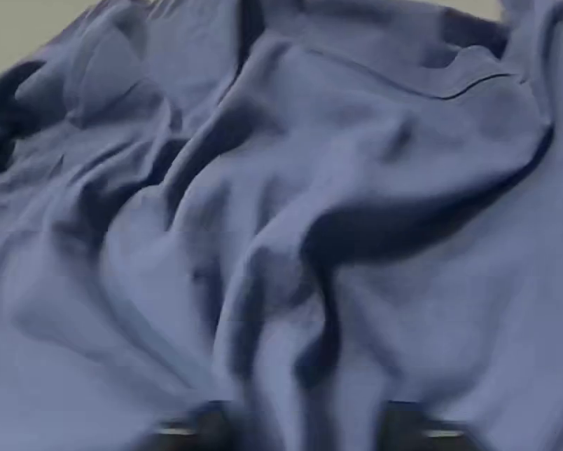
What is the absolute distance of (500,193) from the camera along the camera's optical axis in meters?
0.18

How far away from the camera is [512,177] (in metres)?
0.18

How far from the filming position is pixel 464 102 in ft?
0.66

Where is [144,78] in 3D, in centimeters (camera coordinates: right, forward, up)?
(-8.9, 23.7, 9.4)

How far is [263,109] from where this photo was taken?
8.24 inches

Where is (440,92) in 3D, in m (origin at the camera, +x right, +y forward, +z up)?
(0.089, 0.206, 0.076)

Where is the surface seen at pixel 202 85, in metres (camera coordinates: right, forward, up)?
(-0.048, 0.225, 0.083)

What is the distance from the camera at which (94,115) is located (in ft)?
0.80

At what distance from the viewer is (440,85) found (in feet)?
0.69

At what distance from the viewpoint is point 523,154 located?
17.9 cm

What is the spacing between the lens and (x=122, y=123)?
24.1 cm

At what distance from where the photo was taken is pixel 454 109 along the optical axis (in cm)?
19.9
